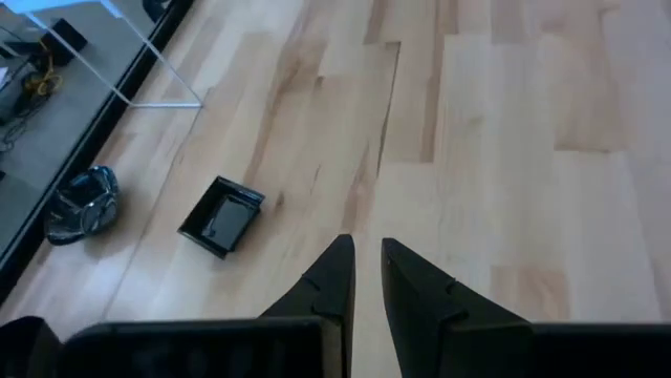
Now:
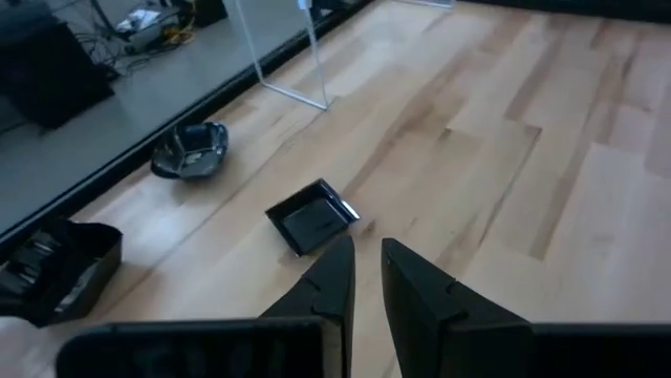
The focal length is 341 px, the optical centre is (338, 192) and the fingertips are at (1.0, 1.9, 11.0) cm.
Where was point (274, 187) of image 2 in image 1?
[179, 204]
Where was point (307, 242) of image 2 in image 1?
[228, 240]
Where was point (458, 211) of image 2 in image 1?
[351, 150]
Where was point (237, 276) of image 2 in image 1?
[178, 300]
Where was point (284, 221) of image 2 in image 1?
[200, 230]
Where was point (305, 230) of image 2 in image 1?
[223, 230]
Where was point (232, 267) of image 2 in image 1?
[170, 293]
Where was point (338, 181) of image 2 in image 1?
[235, 171]
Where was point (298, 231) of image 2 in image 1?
[216, 234]
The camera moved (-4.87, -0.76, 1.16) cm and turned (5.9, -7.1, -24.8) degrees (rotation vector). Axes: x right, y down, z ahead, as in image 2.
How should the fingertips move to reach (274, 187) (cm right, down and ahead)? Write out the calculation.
Match in image 1: (179, 204)
Lens distortion: small
Without the rotation = (179, 204) rotated by (-5.9, 7.1, 24.8) degrees = (229, 181)
Disparity in x = 229 - 274 = -45 px
Pixels from centre = 229 - 338 = -109 px
Depth = (focal length * move right - pixels from centre * move ahead) / disparity = (341 * (-4.87) - (-109) * 1.16) / (-45) = (-1660.67 - (-126.44)) / (-45) = -1534.23 / (-45) = 34.1 cm
Right of the camera = (x - centre x) * depth / focal length = (274 - 338) * 34.1 / 341 = -6.4 cm
Down from the camera = (y - centre y) * depth / focal length = (187 - 192) * 34.1 / 341 = -0.5 cm
Offset = (right, down, depth) - fingertips = (-6.4, -0.5, 34.1) - (1.0, 1.9, 11.0) = (-7.4, -2.4, 23.1) cm
Would closing now pinch that exact spot? no
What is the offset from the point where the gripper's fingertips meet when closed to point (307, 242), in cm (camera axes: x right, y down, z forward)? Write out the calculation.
Match in image 1: (228, 240)
Lens distortion: small
Without the rotation = (228, 240) rotated by (-5.9, 7.1, 24.8) degrees = (254, 232)
Disparity in x = 254 - 307 = -53 px
Pixels from centre = 254 - 338 = -84 px
Depth = (focal length * move right - pixels from centre * move ahead) / disparity = (341 * (-4.87) - (-84) * 1.16) / (-53) = (-1660.67 - (-97.44)) / (-53) = -1563.23 / (-53) = 29.5 cm
Right of the camera = (x - centre x) * depth / focal length = (307 - 338) * 29.5 / 341 = -2.7 cm
Down from the camera = (y - centre y) * depth / focal length = (242 - 192) * 29.5 / 341 = 4.3 cm
Offset = (right, down, depth) - fingertips = (-2.7, 4.3, 29.5) - (1.0, 1.9, 11.0) = (-3.7, 2.4, 18.5) cm
Would closing now pinch that exact spot? no
